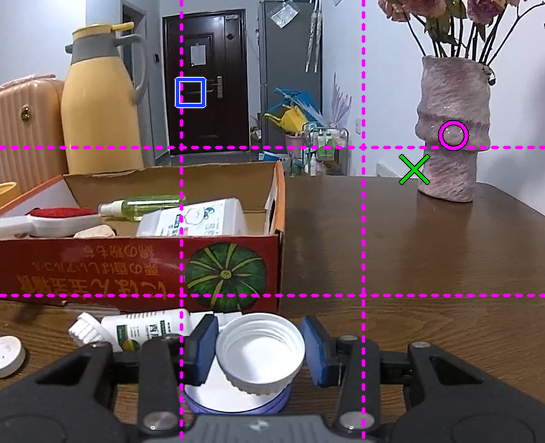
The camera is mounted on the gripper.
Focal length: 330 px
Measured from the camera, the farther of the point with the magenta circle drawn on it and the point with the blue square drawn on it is the point with the blue square drawn on it.
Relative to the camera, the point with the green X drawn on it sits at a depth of 1.155 m.
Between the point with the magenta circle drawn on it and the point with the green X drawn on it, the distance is 0.734 m.
